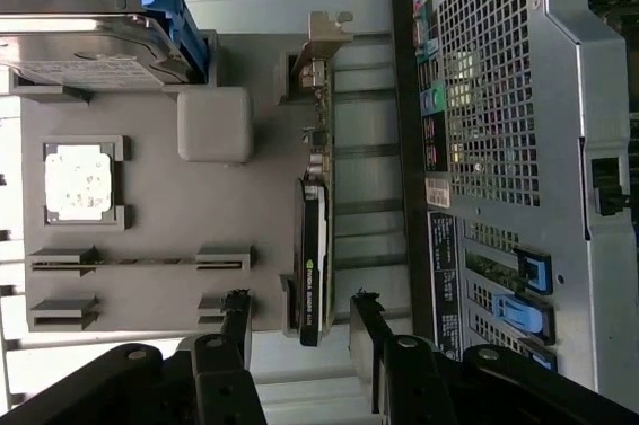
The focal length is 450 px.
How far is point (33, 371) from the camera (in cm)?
32.2
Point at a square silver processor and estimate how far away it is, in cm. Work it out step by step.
Pixel: (78, 170)
Edge pixels: (79, 145), (79, 221)
Apparent size = 221 - 145 = 76 px
Physical size ≈ 5.0 cm
Depth = focal length · physical size / apparent size = 450 · 5.0 / 76 = 29.6 cm
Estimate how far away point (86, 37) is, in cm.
17.2
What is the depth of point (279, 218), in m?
0.312
